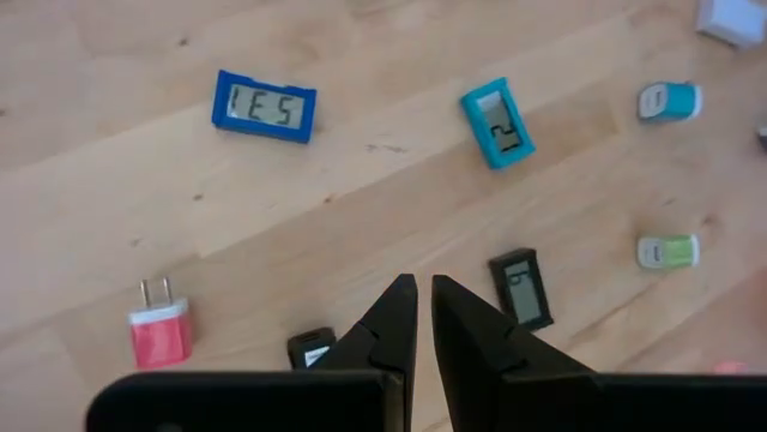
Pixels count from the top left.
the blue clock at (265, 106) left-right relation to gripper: left
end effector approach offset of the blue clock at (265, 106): 6.4 inches
